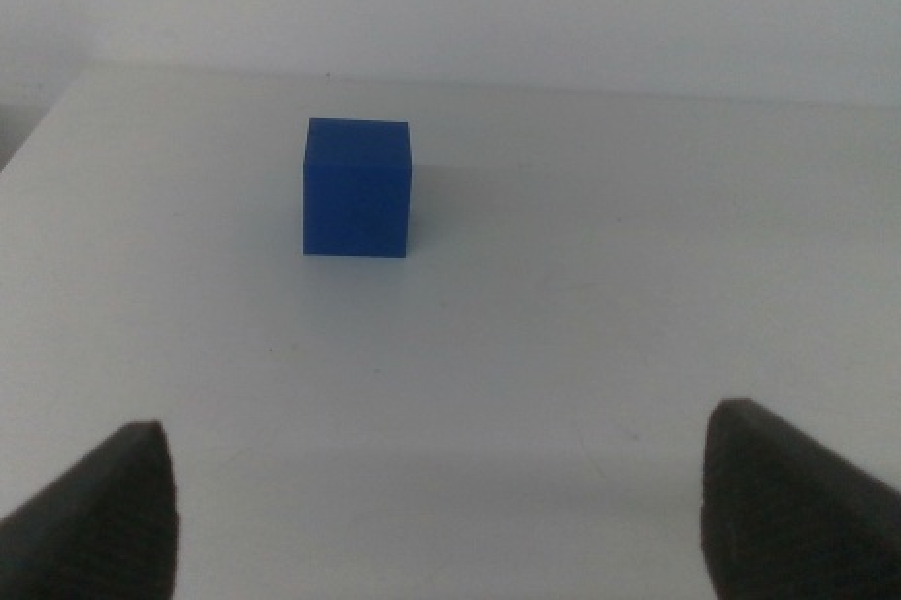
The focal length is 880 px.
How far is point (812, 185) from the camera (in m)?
0.536
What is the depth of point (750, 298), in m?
0.428
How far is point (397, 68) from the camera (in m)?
0.627
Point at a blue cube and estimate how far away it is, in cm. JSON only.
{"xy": [356, 162], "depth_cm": 41.0}
